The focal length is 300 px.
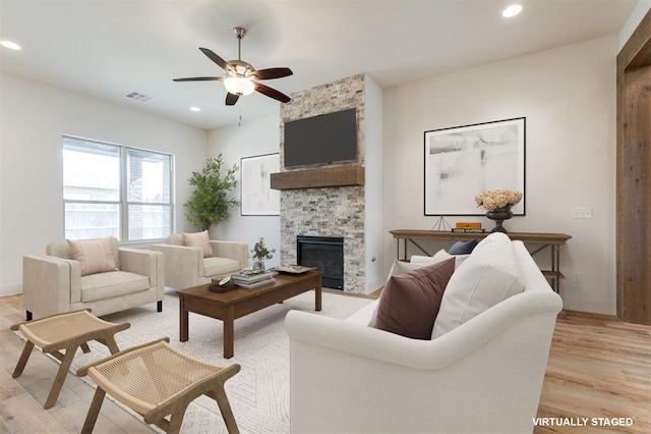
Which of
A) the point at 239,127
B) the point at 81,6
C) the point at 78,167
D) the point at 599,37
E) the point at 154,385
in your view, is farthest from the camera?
the point at 239,127

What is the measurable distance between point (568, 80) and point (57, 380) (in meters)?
5.10

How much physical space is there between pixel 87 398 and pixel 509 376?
2143mm

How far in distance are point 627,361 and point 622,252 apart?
4.20 ft

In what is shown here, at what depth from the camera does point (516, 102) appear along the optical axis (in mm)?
3607

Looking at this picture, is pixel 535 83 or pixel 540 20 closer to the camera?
pixel 540 20

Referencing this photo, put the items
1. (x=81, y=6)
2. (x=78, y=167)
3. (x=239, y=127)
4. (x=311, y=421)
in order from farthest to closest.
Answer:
(x=239, y=127)
(x=78, y=167)
(x=81, y=6)
(x=311, y=421)

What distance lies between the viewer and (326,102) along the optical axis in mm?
4312

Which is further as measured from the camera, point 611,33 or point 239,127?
point 239,127

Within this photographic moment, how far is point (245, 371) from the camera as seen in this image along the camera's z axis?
2023 mm

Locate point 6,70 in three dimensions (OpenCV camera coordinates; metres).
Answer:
(-4.10, -1.88, 3.87)

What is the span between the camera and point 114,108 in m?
4.96

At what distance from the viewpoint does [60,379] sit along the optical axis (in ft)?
5.40

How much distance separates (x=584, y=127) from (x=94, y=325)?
4.83 m

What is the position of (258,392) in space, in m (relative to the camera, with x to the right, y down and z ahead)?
(-0.39, 1.04, 1.78)

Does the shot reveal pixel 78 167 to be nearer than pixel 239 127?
Yes

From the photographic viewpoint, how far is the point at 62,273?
254cm

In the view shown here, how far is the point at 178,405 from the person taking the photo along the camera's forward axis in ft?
3.80

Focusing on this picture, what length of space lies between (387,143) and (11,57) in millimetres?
4765

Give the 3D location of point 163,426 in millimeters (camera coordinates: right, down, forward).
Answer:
(-684, 882, 1271)

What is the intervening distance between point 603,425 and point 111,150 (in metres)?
6.49

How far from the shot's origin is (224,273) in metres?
4.04

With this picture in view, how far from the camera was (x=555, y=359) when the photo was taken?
221 centimetres
